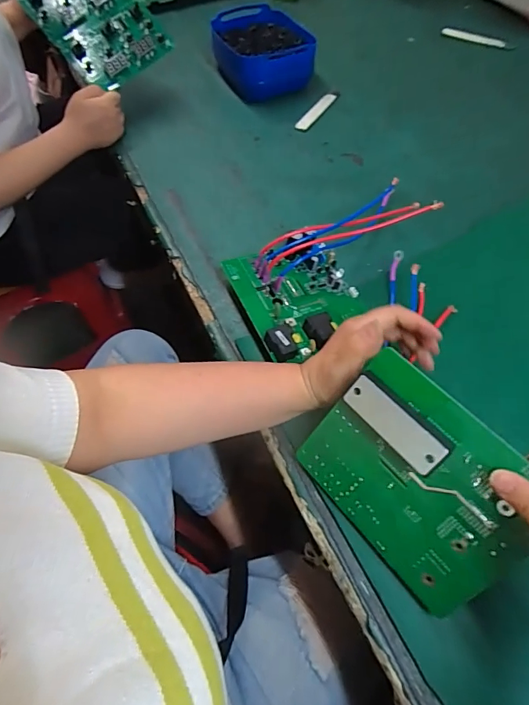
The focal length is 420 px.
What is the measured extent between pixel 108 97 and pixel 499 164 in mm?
601

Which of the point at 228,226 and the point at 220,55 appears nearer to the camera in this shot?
the point at 228,226

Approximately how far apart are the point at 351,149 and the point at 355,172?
0.06 m

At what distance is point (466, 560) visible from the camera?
350 millimetres

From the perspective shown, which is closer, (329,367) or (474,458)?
(474,458)

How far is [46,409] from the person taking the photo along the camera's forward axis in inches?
12.06

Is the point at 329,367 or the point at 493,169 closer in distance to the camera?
the point at 329,367

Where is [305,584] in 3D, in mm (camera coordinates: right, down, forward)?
(43, 264, 546)

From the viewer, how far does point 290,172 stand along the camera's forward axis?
2.049 feet

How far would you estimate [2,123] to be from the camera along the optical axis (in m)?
0.58

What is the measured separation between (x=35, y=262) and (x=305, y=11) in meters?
0.88

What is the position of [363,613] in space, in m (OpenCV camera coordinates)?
(0.077, 0.205, 0.385)

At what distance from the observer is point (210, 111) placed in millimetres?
695

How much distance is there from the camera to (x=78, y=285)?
37.29 inches

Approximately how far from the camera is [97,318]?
101.7cm

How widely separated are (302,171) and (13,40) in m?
0.53

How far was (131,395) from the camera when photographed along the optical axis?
0.37 m

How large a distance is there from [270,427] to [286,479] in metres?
0.05

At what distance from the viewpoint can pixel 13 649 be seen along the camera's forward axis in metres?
0.20

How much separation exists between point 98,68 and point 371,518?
2.403ft

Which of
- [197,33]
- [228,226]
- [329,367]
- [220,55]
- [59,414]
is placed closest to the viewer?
[59,414]

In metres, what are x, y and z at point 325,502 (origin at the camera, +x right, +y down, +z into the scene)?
(0.052, 0.130, 0.410)

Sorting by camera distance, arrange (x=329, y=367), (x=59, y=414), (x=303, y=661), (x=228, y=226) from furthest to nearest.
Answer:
(x=228, y=226) → (x=303, y=661) → (x=329, y=367) → (x=59, y=414)
